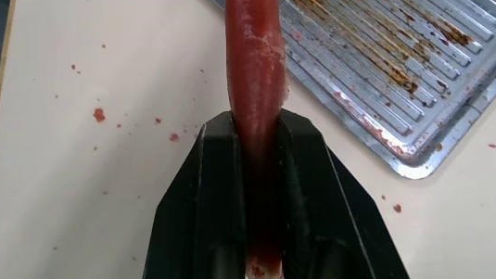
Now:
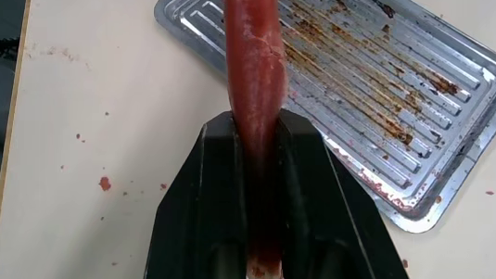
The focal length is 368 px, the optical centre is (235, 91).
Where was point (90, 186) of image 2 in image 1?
[84, 117]
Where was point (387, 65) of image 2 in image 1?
[397, 12]
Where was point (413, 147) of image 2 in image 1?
[417, 96]
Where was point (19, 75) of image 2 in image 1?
[14, 3]
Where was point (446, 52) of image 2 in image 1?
[461, 1]
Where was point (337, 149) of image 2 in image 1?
[338, 93]
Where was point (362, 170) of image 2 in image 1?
[362, 115]
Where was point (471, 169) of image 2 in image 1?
[476, 119]
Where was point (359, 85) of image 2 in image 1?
[366, 31]
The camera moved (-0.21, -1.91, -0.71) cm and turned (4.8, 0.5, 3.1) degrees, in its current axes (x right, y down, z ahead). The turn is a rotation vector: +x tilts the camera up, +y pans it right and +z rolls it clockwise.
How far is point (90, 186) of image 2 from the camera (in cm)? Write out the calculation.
Match in image 1: (84, 117)
Lens distortion: small
Corrected for the turn = (84, 117) rotated by (-4.8, -0.5, -3.1) degrees = (81, 157)
Disparity in y = 157 - 186 = -29 px
Pixels from centre = 157 - 91 = 66 px
Depth = (focal length · move down - pixels from centre · move ahead) / disparity = (368 · (-1.91) - 66 · (-0.71)) / (-29) = (-702.88 - (-46.86)) / (-29) = -656.02 / (-29) = 22.6 cm
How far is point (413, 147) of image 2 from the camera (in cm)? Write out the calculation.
Match in image 1: (417, 96)
Lens distortion: small
Corrected for the turn = (417, 96) rotated by (-4.8, -0.5, -3.1) degrees = (414, 117)
Disparity in y = 117 - 147 = -30 px
Pixels from centre = 117 - 91 = 26 px
Depth = (focal length · move down - pixels from centre · move ahead) / disparity = (368 · (-1.91) - 26 · (-0.71)) / (-30) = (-702.88 - (-18.46)) / (-30) = -684.42 / (-30) = 22.8 cm
